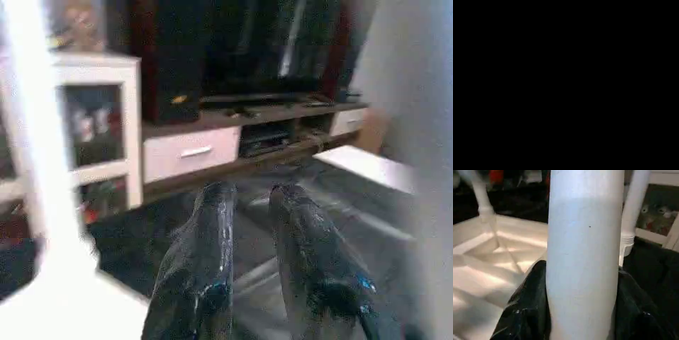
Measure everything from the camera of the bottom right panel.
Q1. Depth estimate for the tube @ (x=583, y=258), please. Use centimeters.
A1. Maybe 6.8 centimeters.

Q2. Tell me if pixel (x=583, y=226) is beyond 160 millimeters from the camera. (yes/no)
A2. No.

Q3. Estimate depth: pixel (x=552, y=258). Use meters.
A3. Roughly 0.077 meters from the viewpoint.

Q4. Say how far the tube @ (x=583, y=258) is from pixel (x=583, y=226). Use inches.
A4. Approximately 0.6 inches.

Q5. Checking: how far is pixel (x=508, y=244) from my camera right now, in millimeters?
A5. Looks like 440 millimeters.

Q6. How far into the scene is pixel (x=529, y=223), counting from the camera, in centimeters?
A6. It's roughly 50.8 centimeters from the lens.

